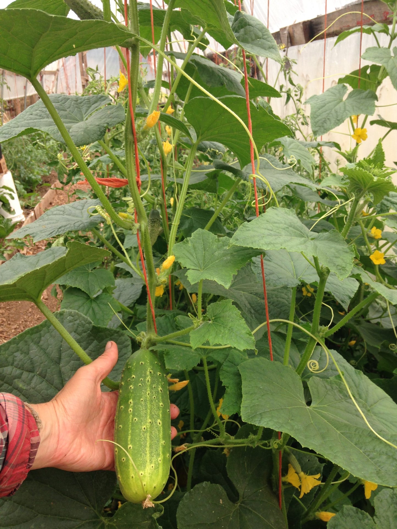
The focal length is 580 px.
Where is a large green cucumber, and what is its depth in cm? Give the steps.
Pixel: (143, 428)
Edges: (141, 501), (144, 349)
Span in the image = √((144 - 141)² + (501 - 349)²) = 152 px
Real span ≈ 18.7 cm
Distance from the camera = focal length × real span / span in the image = 580 × 18.7 / 152 = 71.4 cm
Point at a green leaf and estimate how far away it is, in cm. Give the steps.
Pixel: (296, 239)
Edges: (242, 224), (352, 257)
Span in the image = √((352 - 242)² + (257 - 224)²) = 115 px
Real span ≈ 13.9 cm
Distance from the camera = focal length × real span / span in the image = 580 × 13.9 / 115 = 70.1 cm
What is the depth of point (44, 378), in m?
0.832
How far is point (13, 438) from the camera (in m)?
0.660
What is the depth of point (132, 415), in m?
0.714
